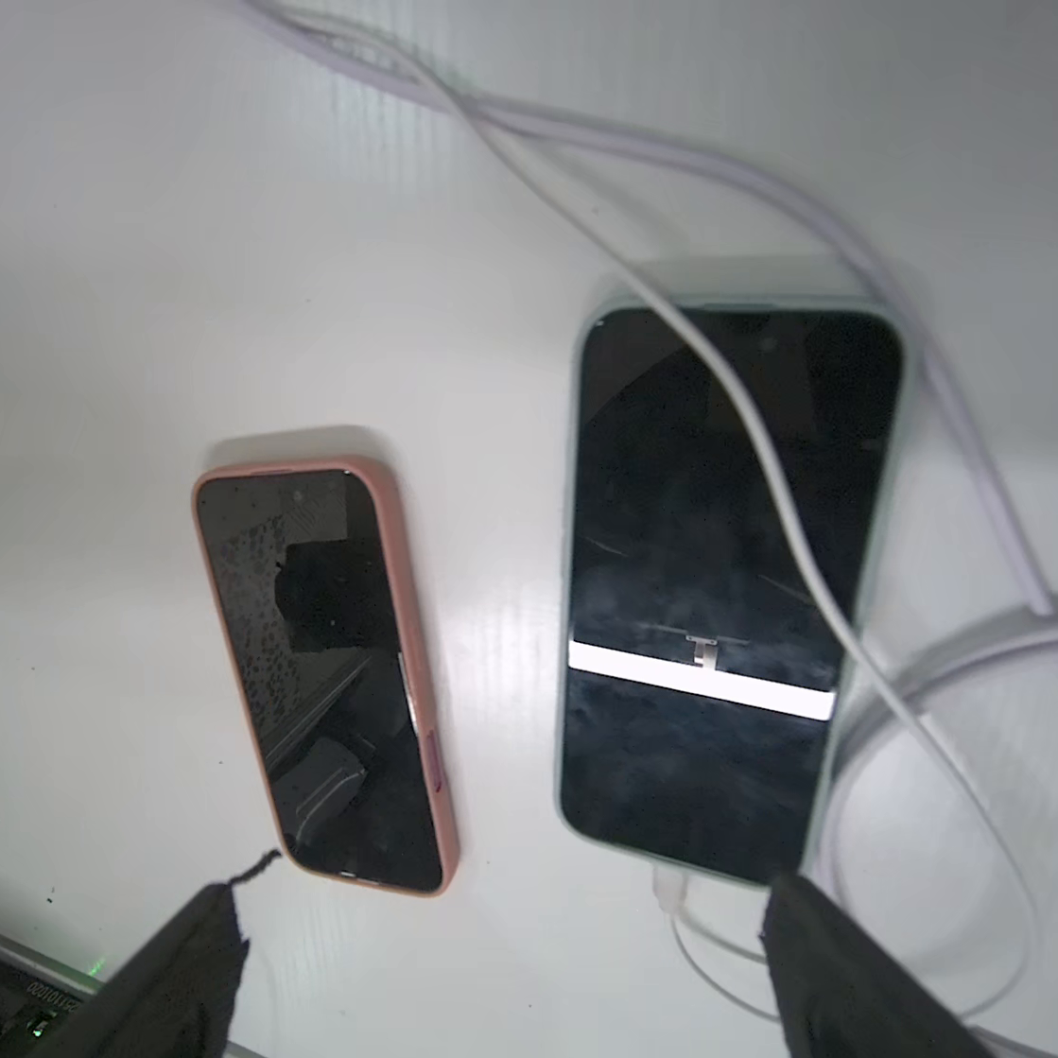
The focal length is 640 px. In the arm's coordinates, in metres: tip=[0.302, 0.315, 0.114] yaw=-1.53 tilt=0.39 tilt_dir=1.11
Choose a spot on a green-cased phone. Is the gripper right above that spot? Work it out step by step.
Green-cased phone: pixel (711, 589)
Going straight down, the gripper lands at: (618, 652)
Offset right in the picture ≈ 0.024 m
Offset up in the picture ≈ 0.021 m
Picture right, in the arm's axes = (cos(yaw), sin(yaw)) = (cos(-1.53), sin(-1.53)) = (0.041, -0.999)
Picture up, in the arm's axes = (-sin(yaw), cos(yaw)) = (0.999, 0.041)
Move = offset right · picture right + offset up · picture up = 0.024 · (0.041, -0.999) + 0.021 · (0.999, 0.041) = (0.022, -0.023) m
New position = tip + move = (0.302, 0.315) + (0.022, -0.023) = (0.324, 0.292) m
Length of the move = √(0.022² + (-0.023)²) = 0.032 m
Lined up (within 0.02 m)? 0.032 ≥ 0.02, so no
